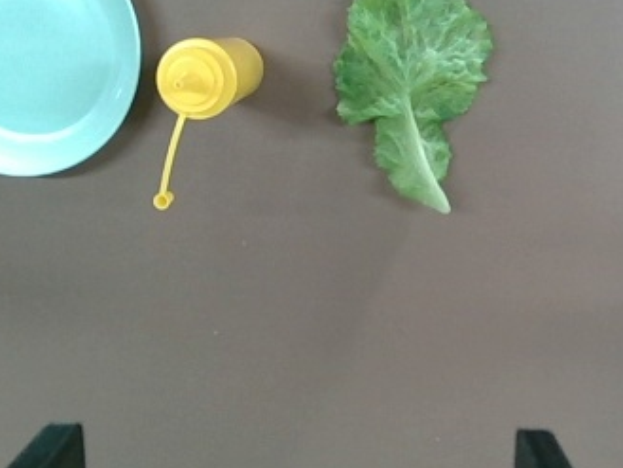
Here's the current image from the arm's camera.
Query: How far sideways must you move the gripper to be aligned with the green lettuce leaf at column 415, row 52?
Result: To be in line with the green lettuce leaf at column 415, row 52, the fingertips should slide 6.0 cm to the right.
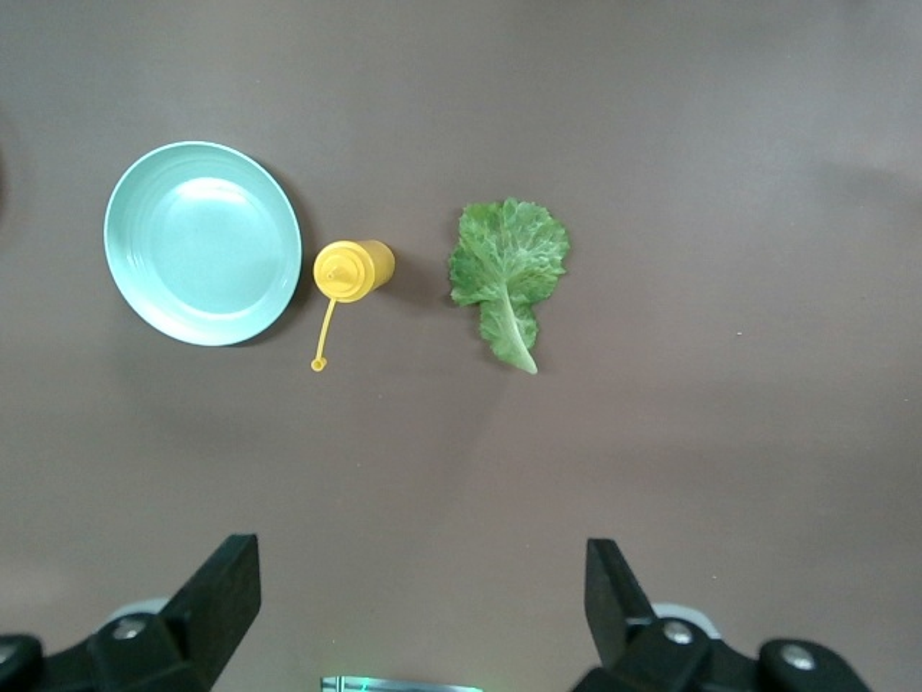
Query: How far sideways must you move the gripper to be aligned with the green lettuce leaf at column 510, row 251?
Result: To be in line with the green lettuce leaf at column 510, row 251, the fingertips should slide 6.0 cm to the right.
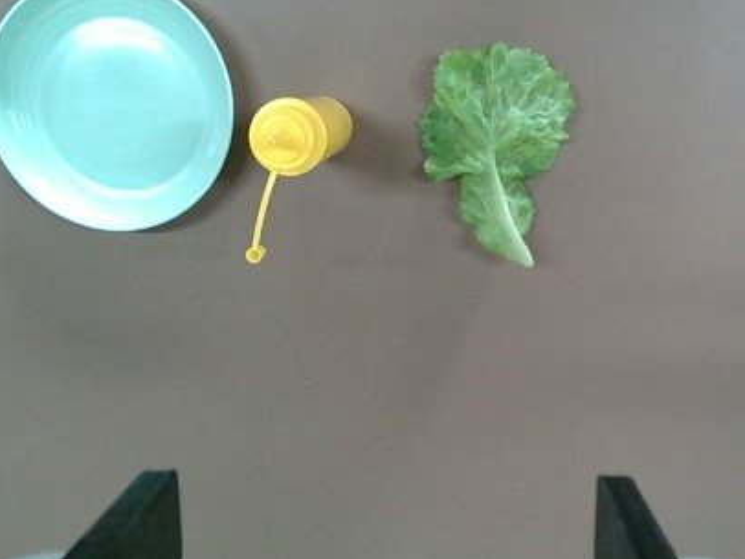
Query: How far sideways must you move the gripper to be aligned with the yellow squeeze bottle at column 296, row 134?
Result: To be in line with the yellow squeeze bottle at column 296, row 134, the fingertips should slide 7.2 cm to the left.
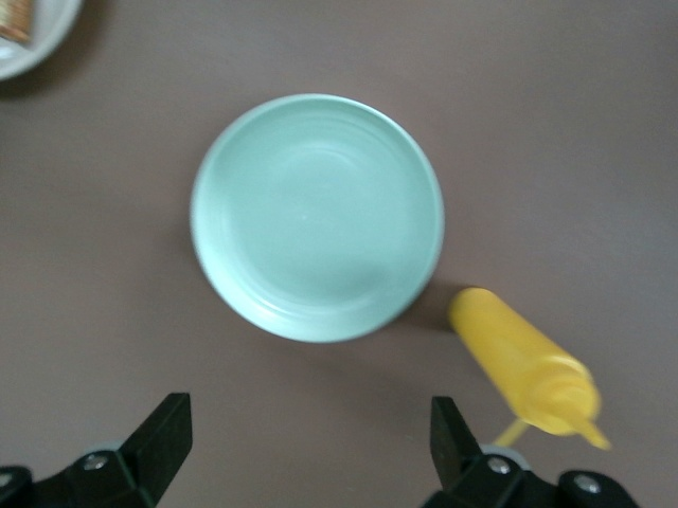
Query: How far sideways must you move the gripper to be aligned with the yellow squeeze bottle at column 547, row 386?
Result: To be in line with the yellow squeeze bottle at column 547, row 386, the fingertips should slide 12.4 cm to the right.
